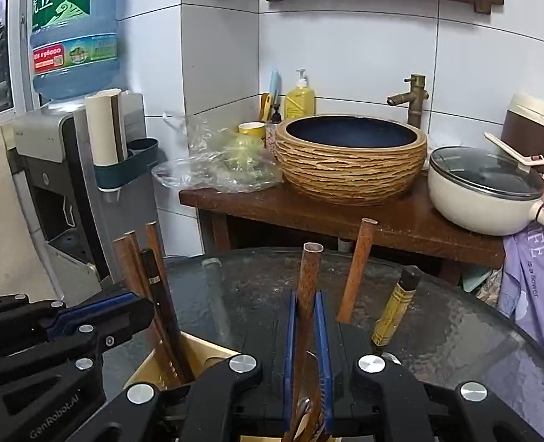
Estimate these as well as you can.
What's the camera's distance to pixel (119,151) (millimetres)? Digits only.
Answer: 725
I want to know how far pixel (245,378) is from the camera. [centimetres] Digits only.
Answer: 7.7
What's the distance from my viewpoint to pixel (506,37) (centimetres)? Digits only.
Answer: 69.3
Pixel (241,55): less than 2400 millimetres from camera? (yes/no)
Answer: yes
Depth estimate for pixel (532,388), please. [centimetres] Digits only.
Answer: 29.2
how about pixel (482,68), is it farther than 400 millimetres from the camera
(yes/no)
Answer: yes
